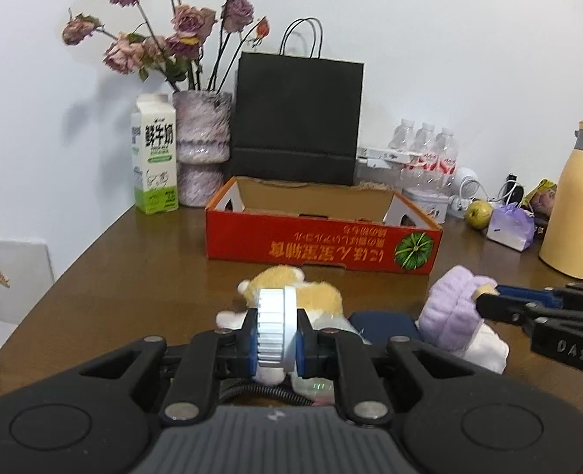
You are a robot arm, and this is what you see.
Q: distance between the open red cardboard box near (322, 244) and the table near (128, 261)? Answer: I get 267 mm.
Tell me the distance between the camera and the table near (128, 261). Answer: About 404 mm from the camera.
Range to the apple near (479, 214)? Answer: Approximately 659 mm.
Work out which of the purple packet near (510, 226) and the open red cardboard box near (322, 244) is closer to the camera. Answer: The open red cardboard box is nearer.
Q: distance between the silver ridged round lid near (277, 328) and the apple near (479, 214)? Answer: Just about 704 mm.
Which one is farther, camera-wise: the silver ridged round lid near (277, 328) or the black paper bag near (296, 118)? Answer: The black paper bag sits farther back.
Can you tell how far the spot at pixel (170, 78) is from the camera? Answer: 539 mm or so.
